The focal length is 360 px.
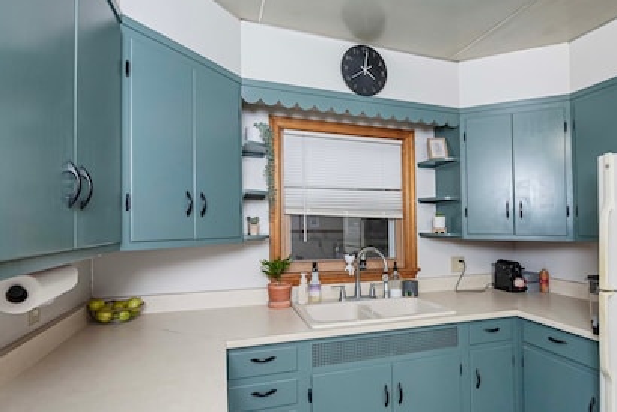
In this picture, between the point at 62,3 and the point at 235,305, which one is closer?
the point at 62,3

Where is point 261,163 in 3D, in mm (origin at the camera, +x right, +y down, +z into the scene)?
(-272, -255, 2306)

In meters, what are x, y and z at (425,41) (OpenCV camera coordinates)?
(0.73, -0.99, 2.17)

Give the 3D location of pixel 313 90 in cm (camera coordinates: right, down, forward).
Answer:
(5, -65, 211)

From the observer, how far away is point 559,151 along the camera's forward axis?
2.01 m

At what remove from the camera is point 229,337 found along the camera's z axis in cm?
161

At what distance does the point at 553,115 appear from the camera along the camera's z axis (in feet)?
6.76

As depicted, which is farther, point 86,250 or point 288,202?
point 288,202

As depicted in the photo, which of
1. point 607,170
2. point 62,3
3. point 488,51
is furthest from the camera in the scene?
point 488,51

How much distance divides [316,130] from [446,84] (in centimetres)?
92

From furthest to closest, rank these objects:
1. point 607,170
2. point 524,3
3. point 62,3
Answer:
point 524,3
point 607,170
point 62,3

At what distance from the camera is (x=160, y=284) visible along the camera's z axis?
6.96ft

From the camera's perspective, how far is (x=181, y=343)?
1556 millimetres

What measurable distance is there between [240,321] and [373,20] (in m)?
1.77

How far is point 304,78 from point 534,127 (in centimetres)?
144

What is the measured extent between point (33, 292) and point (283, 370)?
3.33 ft

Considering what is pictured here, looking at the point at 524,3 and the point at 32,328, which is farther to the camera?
the point at 524,3

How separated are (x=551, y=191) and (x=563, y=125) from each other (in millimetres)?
405

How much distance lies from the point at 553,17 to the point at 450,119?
0.75m

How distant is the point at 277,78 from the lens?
2.07 m

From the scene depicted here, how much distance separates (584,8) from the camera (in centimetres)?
176

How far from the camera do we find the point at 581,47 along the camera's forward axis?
1.99 meters

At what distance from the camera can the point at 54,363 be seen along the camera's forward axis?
139cm
